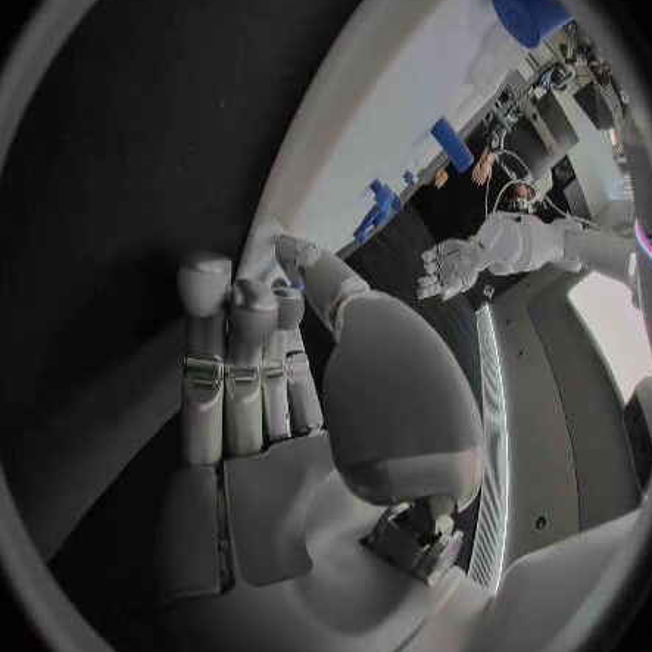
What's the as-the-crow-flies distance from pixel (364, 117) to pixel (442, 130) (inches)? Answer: Straight line: 4.6 in.
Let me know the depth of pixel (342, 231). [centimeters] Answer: About 20.6 cm.
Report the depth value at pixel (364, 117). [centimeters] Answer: 5.5 cm.
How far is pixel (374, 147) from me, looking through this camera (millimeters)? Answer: The depth is 84 mm.
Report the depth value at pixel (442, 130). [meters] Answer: Looks like 0.112 m.
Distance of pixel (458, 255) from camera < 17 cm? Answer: no
